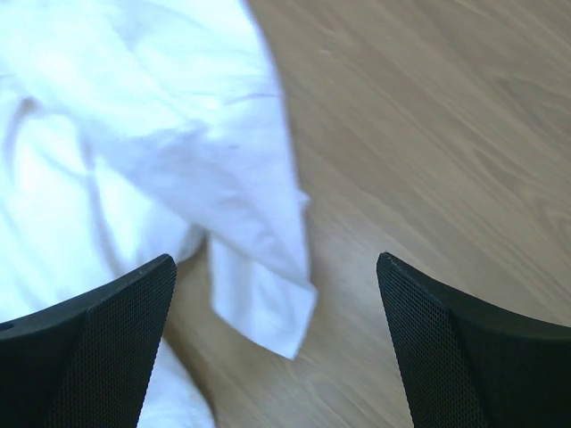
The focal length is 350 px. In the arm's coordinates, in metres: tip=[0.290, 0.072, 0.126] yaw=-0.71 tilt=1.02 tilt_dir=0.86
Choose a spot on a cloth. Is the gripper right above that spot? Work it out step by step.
Cloth: pixel (145, 140)
Going straight down, the gripper lands at: (280, 264)
Offset right in the picture ≈ -0.068 m
Offset up in the picture ≈ 0.065 m
Picture right, in the arm's axes = (cos(yaw), sin(yaw)) = (cos(-0.71), sin(-0.71)) = (0.758, -0.652)
Picture up, in the arm's axes = (-sin(yaw), cos(yaw)) = (0.652, 0.758)
Move = offset right * picture right + offset up * picture up = -0.068 * (0.758, -0.652) + 0.065 * (0.652, 0.758) = (-0.009, 0.094) m
Target = tip + move = (0.290, 0.072) + (-0.009, 0.094) = (0.281, 0.166) m
Length of the move = sqrt((-0.009)^2 + 0.094^2) = 0.094 m
Lined up (within 0.02 m)? 0.094 >= 0.02, so no
